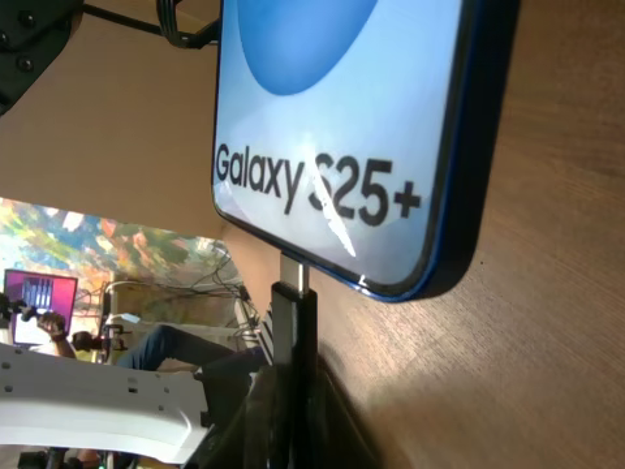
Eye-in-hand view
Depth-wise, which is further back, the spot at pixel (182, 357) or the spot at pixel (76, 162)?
The spot at pixel (182, 357).
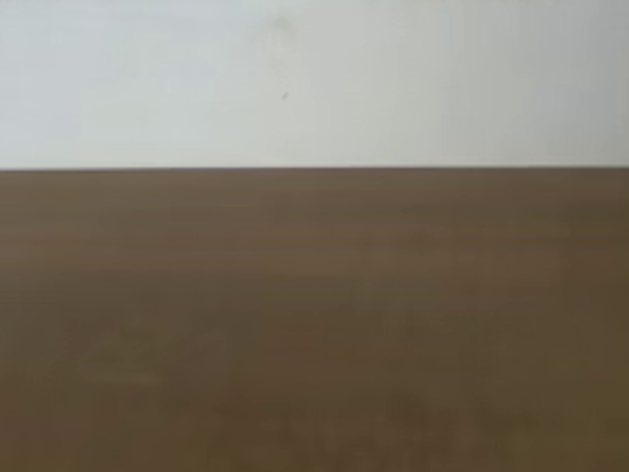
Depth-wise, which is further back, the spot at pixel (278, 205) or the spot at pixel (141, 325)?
The spot at pixel (278, 205).
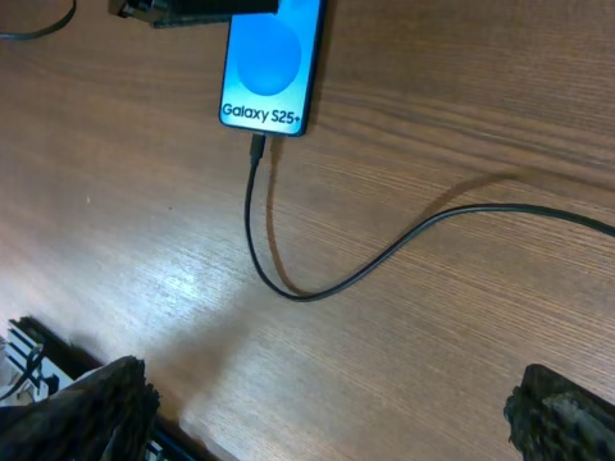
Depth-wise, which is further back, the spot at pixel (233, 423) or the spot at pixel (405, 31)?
The spot at pixel (233, 423).
